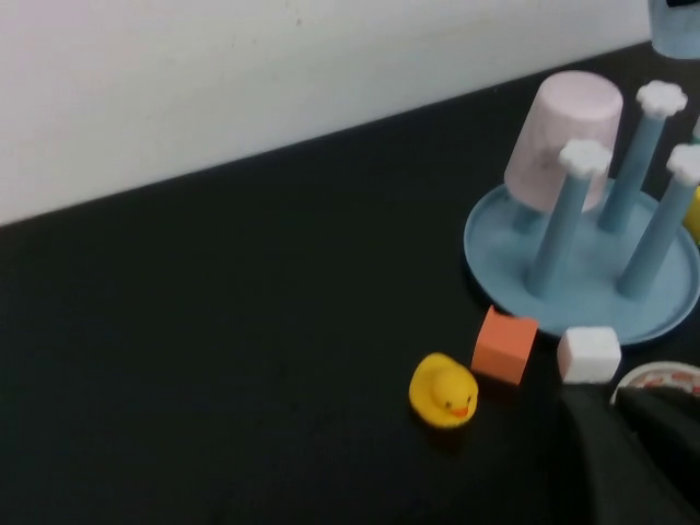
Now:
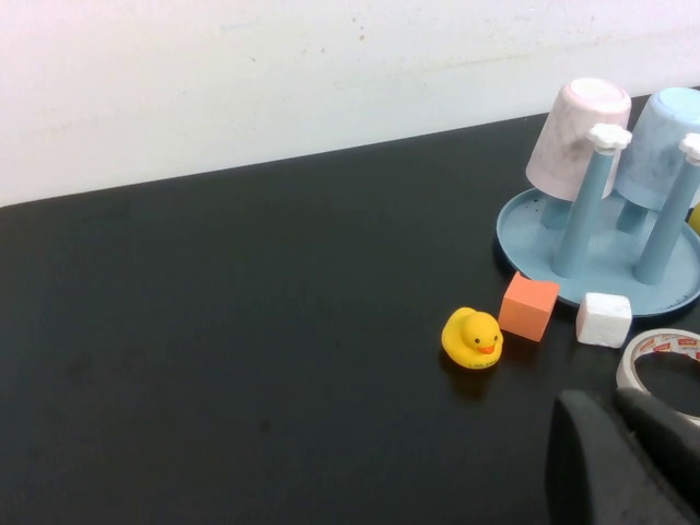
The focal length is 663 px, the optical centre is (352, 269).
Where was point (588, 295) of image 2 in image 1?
[570, 332]
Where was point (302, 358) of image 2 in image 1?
[252, 433]
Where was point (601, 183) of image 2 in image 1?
[578, 203]
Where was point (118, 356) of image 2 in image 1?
[41, 450]
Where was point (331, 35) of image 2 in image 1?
[265, 21]
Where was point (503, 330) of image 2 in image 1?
[478, 375]
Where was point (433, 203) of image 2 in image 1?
[395, 210]
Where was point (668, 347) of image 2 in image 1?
[661, 381]
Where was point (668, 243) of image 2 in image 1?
[657, 256]
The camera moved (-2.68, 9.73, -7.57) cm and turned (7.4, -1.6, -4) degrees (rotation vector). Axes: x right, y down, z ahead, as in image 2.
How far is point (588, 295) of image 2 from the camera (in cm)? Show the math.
Same point in image 1: (570, 332)
Lens distortion: small
Without the rotation = (570, 332) rotated by (-7.4, 1.6, 4) degrees = (588, 437)
Shift in y = 437 − 295 = 142 px
Pixels from centre = 437 − 269 = 168 px
Depth = (focal length × move down − pixels from centre × move ahead) ÷ shift = (663 × 9.73 − 168 × (-7.57)) ÷ 142 = (6450.99 − (-1271.76)) ÷ 142 = 7722.75 ÷ 142 = 54.4 cm
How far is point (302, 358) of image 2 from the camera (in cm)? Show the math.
Same point in image 1: (252, 433)
Lens distortion: small
Without the rotation = (252, 433) rotated by (-7.4, 1.6, 4) degrees = (253, 519)
Shift in y = 519 − 358 = 161 px
Pixels from centre = 519 − 269 = 250 px
Depth = (focal length × move down − pixels from centre × move ahead) ÷ shift = (663 × 9.73 − 250 × (-7.57)) ÷ 161 = (6450.99 − (-1892.5)) ÷ 161 = 8343.49 ÷ 161 = 51.8 cm
